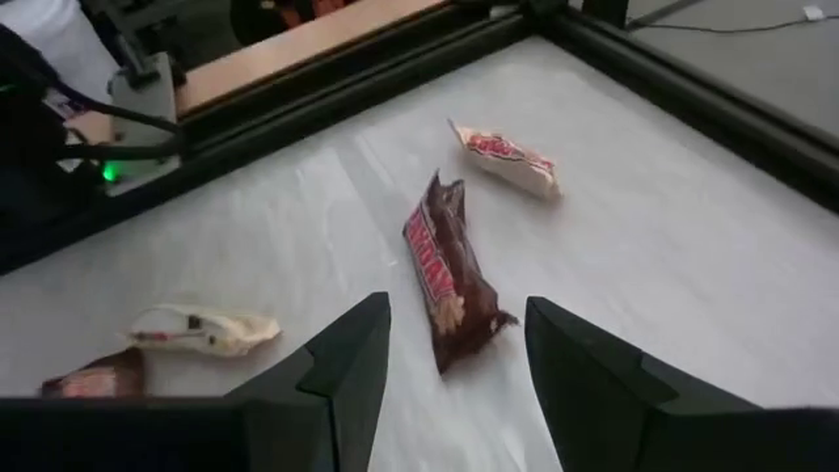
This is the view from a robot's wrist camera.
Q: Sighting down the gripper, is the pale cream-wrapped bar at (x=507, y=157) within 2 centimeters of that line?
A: No
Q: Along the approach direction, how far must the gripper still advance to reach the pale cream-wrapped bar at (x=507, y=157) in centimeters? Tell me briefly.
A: Close to 12.0 centimeters.
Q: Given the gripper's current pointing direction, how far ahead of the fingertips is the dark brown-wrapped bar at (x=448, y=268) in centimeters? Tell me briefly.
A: The dark brown-wrapped bar at (x=448, y=268): 6.0 centimeters.
